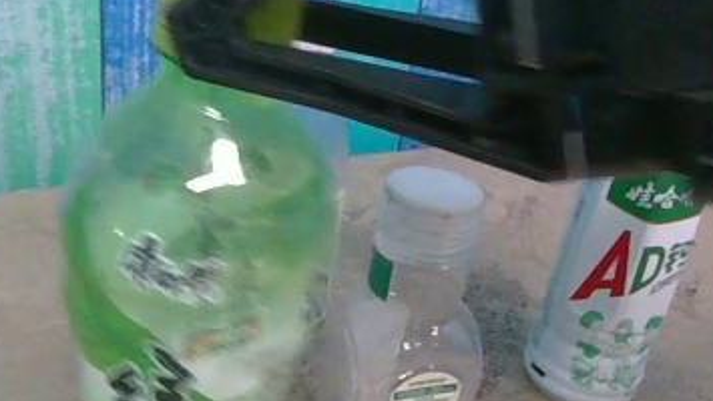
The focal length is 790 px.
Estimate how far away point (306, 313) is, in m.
0.184
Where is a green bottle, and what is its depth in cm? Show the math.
Pixel: (155, 399)
Edge pixels: (69, 321), (290, 375)
Apparent size = √((290 - 69)² + (375 - 321)²) = 228 px
Real size ≈ 5.5 cm
Distance = focal length × real size / apparent size = 790 × 5.5 / 228 = 19.1 cm
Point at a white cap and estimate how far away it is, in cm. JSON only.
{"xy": [430, 203], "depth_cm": 29.2}
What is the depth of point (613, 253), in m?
0.399
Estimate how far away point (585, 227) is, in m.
0.408
